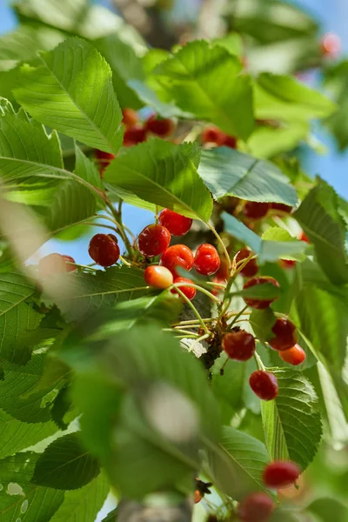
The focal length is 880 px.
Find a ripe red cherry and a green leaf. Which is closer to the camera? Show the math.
Ripe red cherry: pixel (280, 474), depth ≈ 45.0 cm
Green leaf: pixel (70, 97), depth ≈ 60.0 cm
Comparison: 45.0 < 60.0
Answer: ripe red cherry
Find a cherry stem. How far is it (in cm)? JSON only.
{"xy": [193, 310], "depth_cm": 54.6}
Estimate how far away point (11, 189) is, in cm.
62.6
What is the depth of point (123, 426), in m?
0.39
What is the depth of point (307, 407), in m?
0.58
